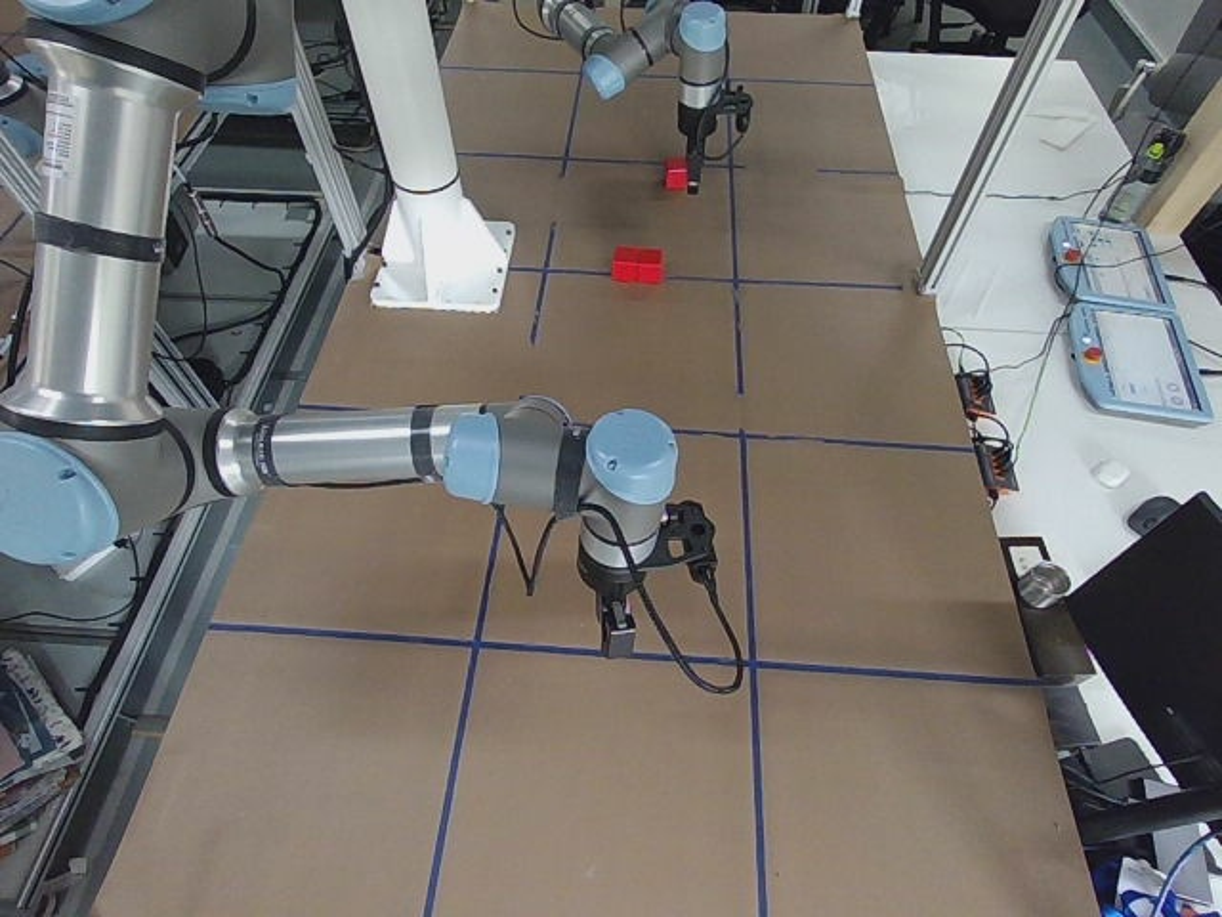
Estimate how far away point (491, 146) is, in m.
1.739
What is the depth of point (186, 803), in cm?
90.6
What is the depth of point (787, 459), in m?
1.213
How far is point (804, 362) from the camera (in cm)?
134.2
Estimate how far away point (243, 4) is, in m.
0.598
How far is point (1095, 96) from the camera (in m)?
2.091
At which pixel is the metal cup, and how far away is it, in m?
(1041, 585), 1.087 m
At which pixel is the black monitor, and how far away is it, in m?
(1154, 614), 0.855 m
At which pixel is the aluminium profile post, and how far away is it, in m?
(1054, 29), 1.015 m
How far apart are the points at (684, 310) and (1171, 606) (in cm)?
90.2
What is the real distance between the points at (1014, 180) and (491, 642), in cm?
177.3
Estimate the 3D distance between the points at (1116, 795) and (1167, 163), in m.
1.412
